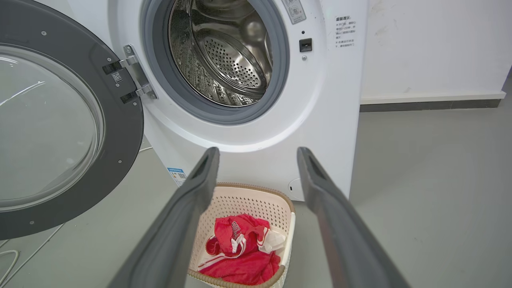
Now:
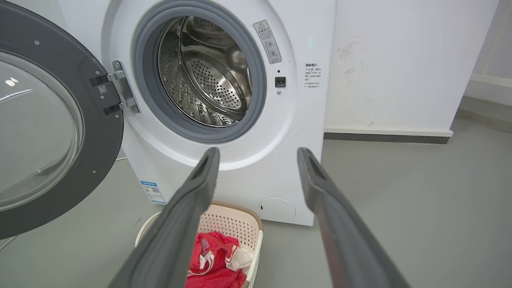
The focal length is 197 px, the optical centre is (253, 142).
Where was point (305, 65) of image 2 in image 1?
[336, 20]
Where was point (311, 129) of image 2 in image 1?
[344, 98]
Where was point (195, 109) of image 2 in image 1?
[213, 92]
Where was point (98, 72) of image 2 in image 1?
[110, 59]
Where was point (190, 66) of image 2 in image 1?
[204, 46]
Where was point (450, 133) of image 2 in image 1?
[502, 95]
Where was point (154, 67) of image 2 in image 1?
[166, 47]
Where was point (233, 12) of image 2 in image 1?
out of view
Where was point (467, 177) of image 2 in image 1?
out of view
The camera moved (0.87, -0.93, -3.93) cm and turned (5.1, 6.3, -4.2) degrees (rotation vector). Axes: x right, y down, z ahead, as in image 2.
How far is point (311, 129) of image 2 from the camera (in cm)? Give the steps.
In image 1: (344, 98)
Lens distortion: small
Without the rotation = (344, 98) rotated by (-5.1, -6.3, 4.2) degrees = (320, 123)
Parallax in x = 320 - 311 = 9 px, too small to triangulate
Depth ~ 44.2 cm
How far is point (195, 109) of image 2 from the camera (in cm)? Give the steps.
In image 1: (213, 92)
Lens distortion: small
Without the rotation = (213, 92) rotated by (-5.1, -6.3, 4.2) degrees = (194, 106)
Parallax in y = 106 - 109 = -3 px, too small to triangulate
Depth ~ 79.2 cm
